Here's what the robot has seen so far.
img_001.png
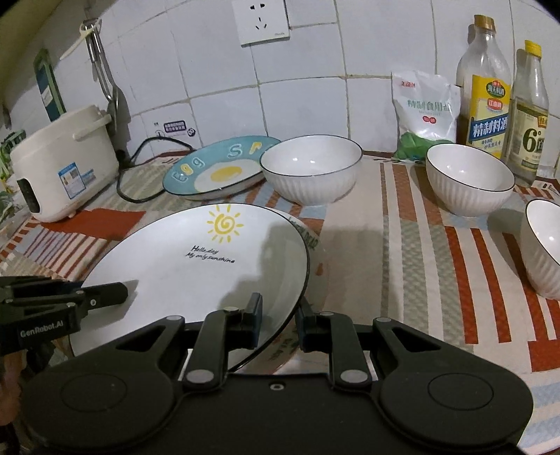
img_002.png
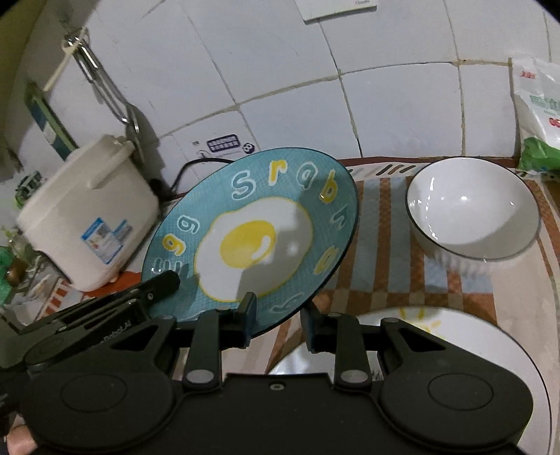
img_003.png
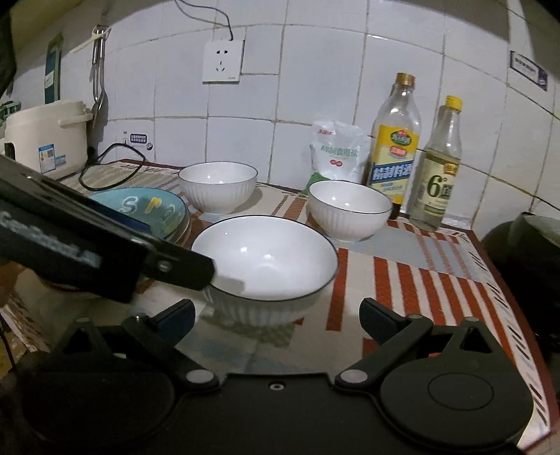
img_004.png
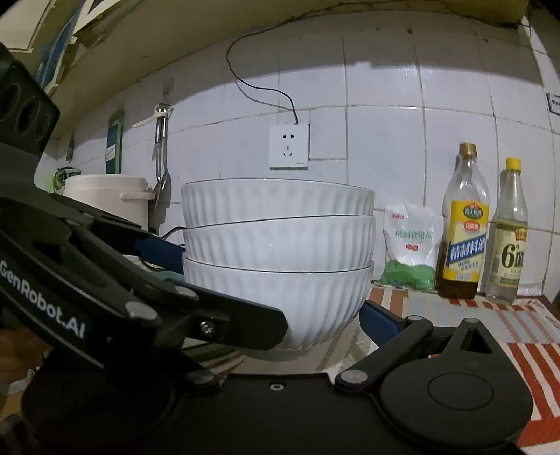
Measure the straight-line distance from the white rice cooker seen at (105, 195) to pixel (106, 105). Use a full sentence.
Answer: Measured point to point, the white rice cooker seen at (105, 195) and pixel (106, 105) are 655 millimeters apart.
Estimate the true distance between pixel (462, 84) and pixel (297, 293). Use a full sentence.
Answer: The vector from pixel (462, 84) to pixel (297, 293) has a length of 530 millimeters.
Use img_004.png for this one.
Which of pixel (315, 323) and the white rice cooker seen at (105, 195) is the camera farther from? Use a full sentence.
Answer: Checking pixel (315, 323) against the white rice cooker seen at (105, 195), the farther from the camera turns out to be the white rice cooker seen at (105, 195).
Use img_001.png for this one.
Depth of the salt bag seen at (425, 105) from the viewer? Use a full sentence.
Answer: From the lens, the salt bag seen at (425, 105) is about 315 millimeters away.
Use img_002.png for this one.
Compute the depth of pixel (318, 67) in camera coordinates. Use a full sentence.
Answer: In camera coordinates, pixel (318, 67) has a depth of 263 millimeters.
